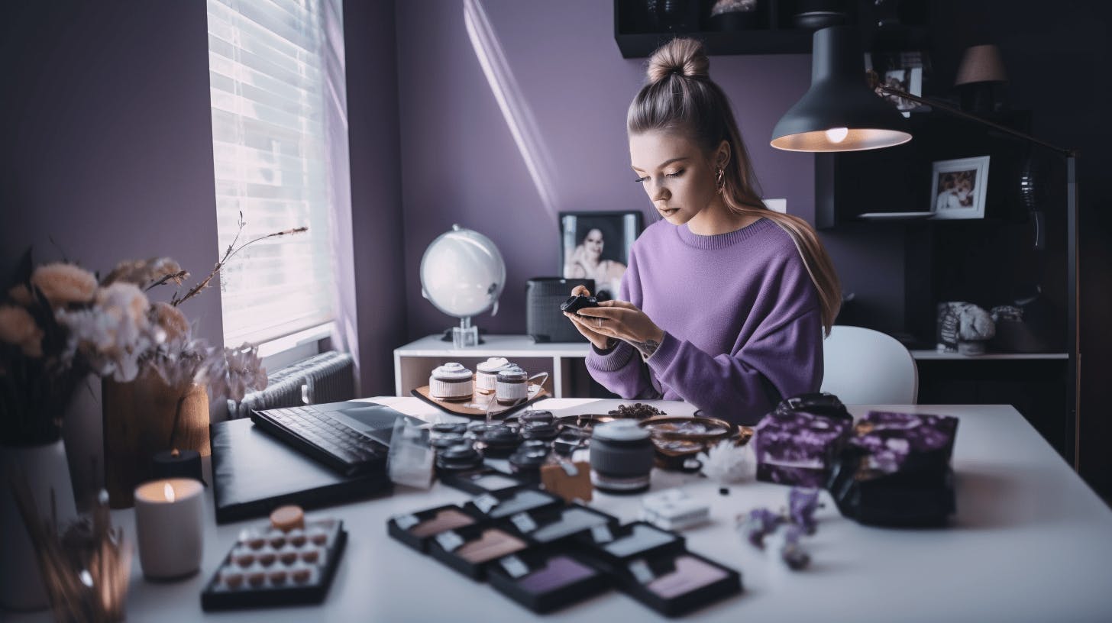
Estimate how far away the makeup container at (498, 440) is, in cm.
118.7
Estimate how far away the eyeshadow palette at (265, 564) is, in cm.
76.9
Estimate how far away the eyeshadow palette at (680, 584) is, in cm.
74.0
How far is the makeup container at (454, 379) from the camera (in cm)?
154.9
